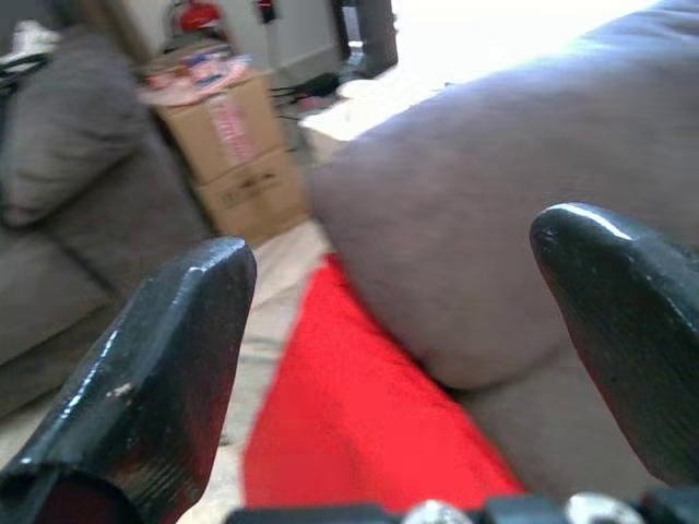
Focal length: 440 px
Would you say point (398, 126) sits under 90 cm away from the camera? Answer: yes
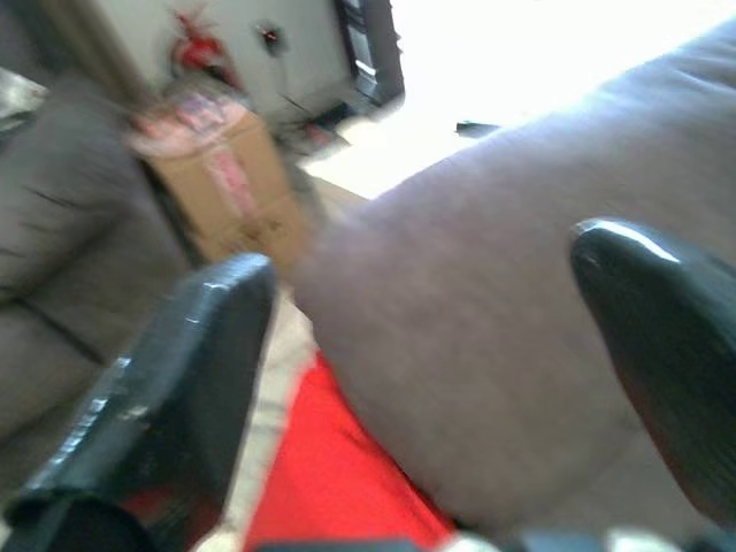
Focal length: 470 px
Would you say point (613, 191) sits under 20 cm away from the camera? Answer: no
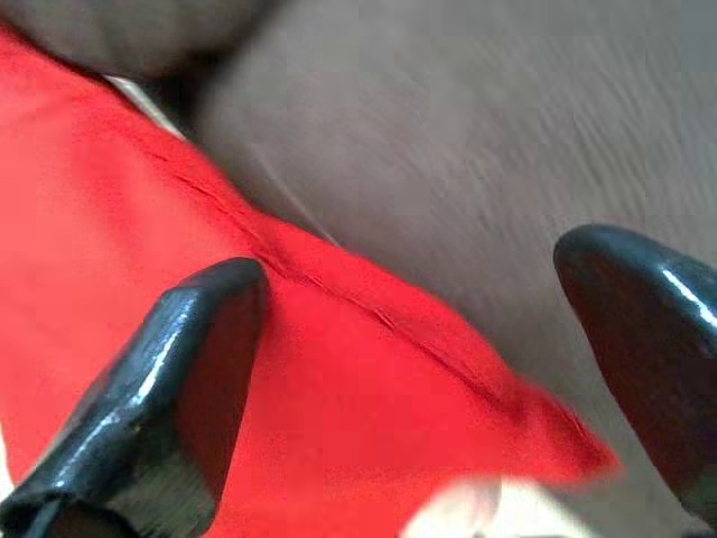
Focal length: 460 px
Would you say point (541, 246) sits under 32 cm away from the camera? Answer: yes
